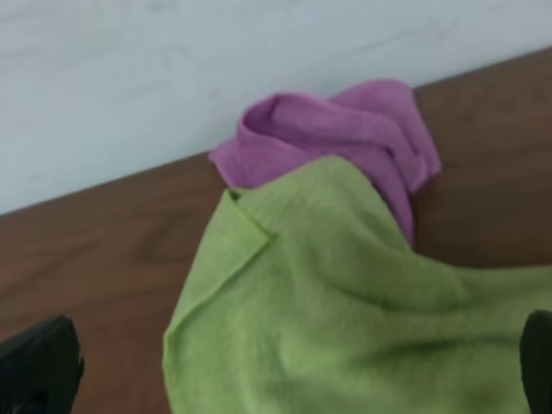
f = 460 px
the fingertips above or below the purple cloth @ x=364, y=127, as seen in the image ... below
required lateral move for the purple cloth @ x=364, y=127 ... right
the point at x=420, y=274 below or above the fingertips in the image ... above
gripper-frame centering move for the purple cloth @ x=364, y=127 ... right: 5 centimeters, then down: 3 centimeters
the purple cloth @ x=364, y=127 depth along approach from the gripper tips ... 25 centimeters
